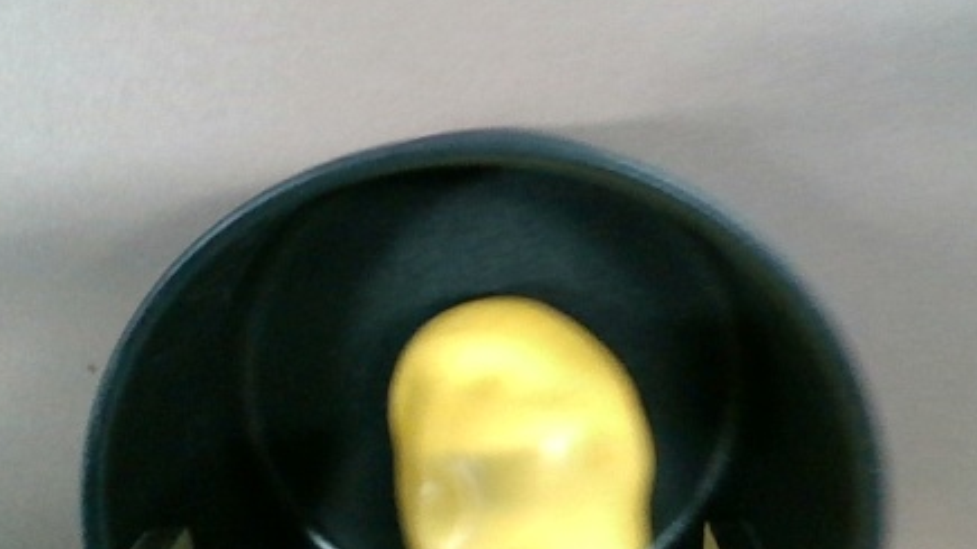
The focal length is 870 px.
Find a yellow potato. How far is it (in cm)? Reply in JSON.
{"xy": [520, 467], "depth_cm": 20.7}
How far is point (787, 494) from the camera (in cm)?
22.3
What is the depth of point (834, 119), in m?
0.24
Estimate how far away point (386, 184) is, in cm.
24.6
